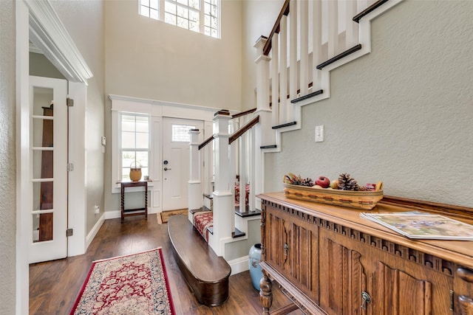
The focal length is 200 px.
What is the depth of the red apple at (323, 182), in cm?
106.0
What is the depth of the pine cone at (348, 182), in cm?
95.2
